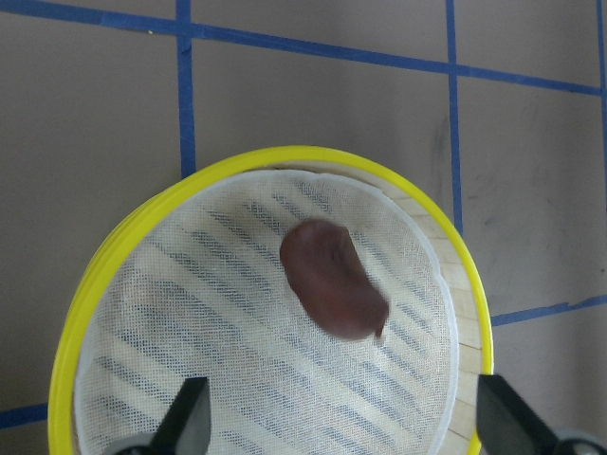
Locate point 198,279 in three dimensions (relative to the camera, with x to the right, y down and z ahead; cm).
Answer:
(-5.3, 2.5, 21.2)

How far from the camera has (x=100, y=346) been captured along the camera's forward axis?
0.191 metres

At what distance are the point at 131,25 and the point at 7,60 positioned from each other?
0.245 feet

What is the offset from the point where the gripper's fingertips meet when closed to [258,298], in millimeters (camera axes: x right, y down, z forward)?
(-37, -22, 65)

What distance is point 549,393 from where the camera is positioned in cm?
45.5

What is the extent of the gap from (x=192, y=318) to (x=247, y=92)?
0.174m

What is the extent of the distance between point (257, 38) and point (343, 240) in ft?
0.569

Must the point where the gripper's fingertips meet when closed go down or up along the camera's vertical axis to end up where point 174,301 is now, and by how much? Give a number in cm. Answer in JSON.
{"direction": "up", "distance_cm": 2.3}

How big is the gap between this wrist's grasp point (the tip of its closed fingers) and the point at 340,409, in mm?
96

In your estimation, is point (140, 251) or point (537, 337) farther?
point (537, 337)

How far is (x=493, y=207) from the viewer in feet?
1.383

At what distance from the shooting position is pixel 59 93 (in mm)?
262

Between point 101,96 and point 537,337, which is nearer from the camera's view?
point 101,96

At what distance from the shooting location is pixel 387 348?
0.849 ft

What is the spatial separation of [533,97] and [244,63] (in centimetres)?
30.9

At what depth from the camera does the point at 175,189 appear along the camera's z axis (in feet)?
0.572

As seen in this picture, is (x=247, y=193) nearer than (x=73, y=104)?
Yes

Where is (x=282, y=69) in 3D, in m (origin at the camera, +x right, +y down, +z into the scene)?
(-0.019, -0.117, 0.326)

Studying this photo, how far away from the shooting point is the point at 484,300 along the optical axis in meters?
0.246

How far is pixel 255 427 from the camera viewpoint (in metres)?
0.224

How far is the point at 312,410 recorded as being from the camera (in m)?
0.238

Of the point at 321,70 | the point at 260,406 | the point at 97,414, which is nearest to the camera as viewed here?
the point at 97,414

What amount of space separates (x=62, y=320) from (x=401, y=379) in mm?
206

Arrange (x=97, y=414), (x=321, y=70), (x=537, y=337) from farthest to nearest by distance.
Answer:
1. (x=537, y=337)
2. (x=321, y=70)
3. (x=97, y=414)

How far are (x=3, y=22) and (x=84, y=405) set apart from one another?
219 millimetres

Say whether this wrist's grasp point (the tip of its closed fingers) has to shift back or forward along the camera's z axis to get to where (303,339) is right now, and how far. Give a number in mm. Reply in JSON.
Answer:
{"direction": "forward", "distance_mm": 76}

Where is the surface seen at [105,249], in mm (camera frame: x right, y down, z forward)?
(-77, 9, 168)
